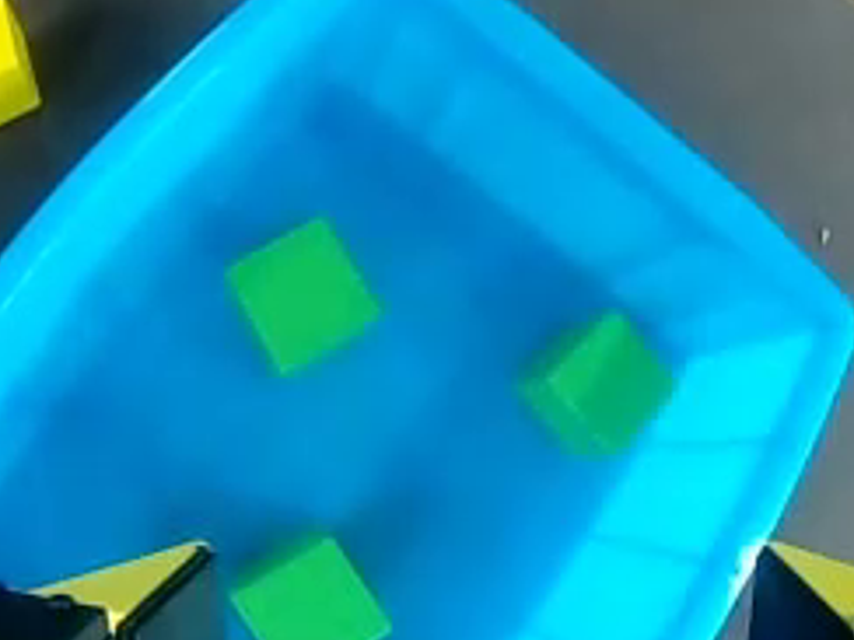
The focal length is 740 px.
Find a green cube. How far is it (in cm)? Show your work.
Location: (299, 288)
Edge pixels: (274, 239), (331, 347)
Span in pixels = √((331 − 274)² + (347 − 239)²) = 122 px
Actual span ≈ 3.0 cm
Distance = focal length × actual span / span in pixels = 740 × 3.0 / 122 = 18.2 cm
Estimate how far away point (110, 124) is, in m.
0.199
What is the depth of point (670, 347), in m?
0.230
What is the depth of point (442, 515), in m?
0.201
